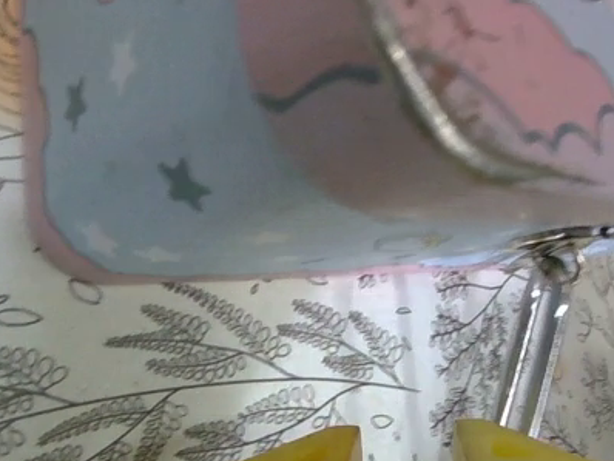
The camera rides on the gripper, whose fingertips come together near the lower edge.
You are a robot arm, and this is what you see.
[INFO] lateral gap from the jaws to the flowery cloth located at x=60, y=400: left: 5.2 centimetres
